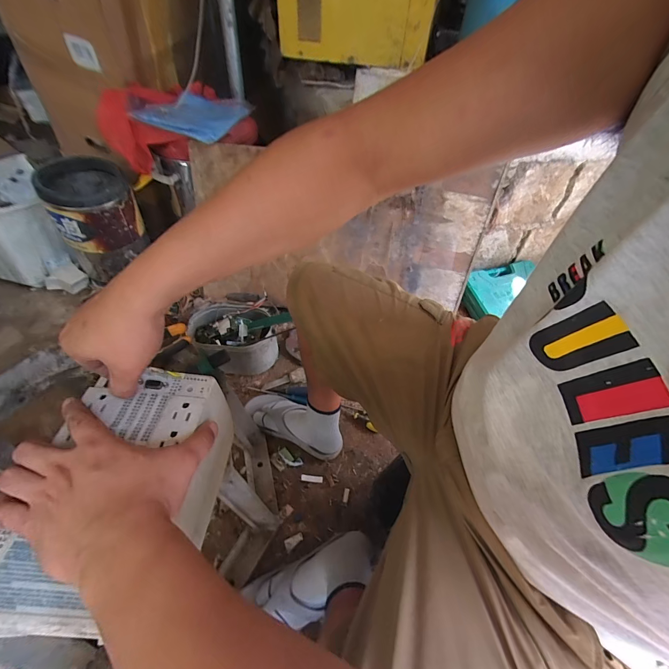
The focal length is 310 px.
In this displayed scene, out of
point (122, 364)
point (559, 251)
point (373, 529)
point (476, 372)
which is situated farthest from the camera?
point (373, 529)

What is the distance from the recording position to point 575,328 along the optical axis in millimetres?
196

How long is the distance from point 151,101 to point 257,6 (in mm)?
701

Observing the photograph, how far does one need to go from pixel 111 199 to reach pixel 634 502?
128.1 centimetres

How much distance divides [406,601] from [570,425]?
8.83 inches

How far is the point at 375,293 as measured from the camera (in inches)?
18.78

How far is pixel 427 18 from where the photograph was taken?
91.8cm

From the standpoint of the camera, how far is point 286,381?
3.052 ft

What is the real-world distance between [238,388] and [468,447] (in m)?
0.75

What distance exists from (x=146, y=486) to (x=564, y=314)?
30.8 centimetres

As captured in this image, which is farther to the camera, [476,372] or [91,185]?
[91,185]

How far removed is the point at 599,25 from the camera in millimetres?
156

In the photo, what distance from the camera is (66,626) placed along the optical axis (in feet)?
0.67

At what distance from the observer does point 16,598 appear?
0.21 m

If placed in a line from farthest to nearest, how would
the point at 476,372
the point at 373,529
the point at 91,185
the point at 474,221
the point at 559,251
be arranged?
the point at 91,185 → the point at 474,221 → the point at 373,529 → the point at 476,372 → the point at 559,251

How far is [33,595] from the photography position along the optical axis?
0.699 feet

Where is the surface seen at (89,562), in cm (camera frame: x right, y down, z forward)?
(-14.7, 13.6, 18.8)

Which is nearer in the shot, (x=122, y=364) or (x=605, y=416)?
(x=605, y=416)

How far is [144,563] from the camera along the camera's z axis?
0.18 metres

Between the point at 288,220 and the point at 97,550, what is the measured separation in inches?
9.99

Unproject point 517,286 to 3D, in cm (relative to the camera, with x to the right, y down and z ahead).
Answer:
(67.8, -17.8, 116.2)

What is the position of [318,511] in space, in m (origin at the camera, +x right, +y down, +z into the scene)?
(-0.036, 0.408, 0.720)

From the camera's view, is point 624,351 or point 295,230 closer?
point 624,351
